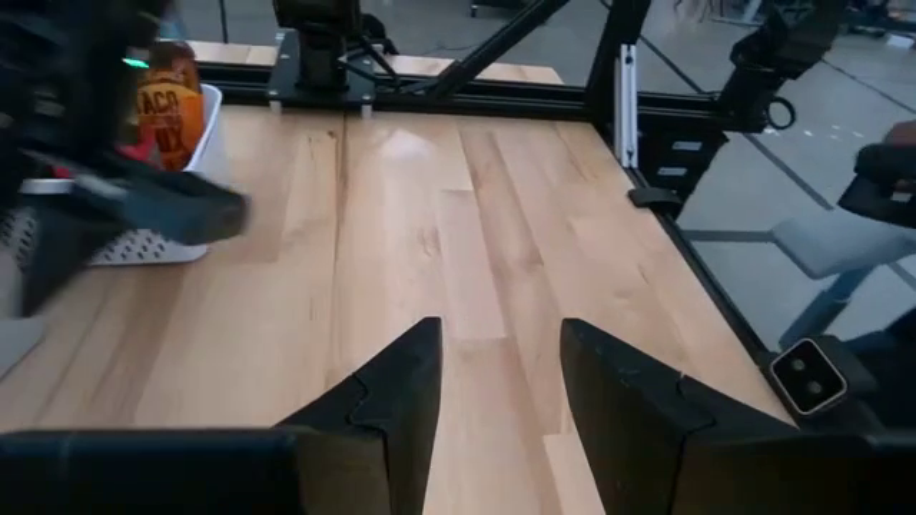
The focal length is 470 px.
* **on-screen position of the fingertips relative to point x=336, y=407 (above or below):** Above.
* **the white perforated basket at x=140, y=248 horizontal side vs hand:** Left.
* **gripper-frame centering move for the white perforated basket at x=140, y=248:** Left by 251 mm, down by 52 mm.
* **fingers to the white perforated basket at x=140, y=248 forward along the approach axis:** 229 mm.
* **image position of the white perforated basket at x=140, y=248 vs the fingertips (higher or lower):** Higher.
